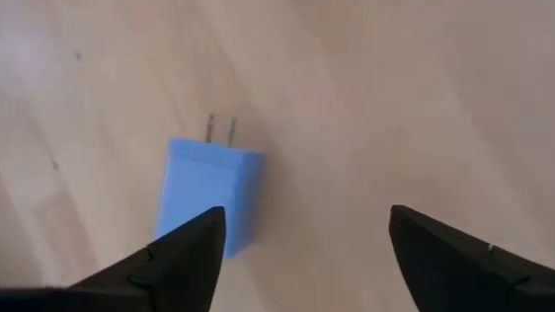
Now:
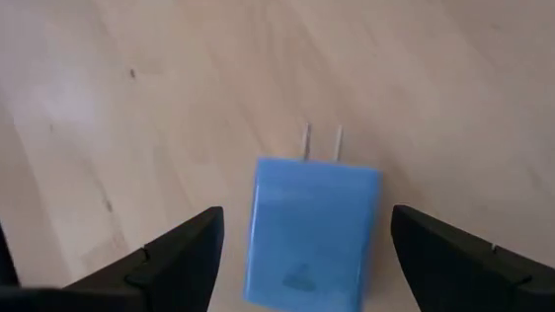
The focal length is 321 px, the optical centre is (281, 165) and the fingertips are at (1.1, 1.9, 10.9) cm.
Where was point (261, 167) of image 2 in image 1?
[172, 146]
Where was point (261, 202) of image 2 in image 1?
[171, 174]
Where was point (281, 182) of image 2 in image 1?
[188, 158]
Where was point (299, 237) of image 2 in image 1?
[197, 198]
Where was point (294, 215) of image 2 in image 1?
[194, 182]
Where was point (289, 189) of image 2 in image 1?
[193, 164]
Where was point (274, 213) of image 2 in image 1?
[180, 180]
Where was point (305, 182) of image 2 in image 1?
[205, 160]
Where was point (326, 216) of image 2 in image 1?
[215, 183]
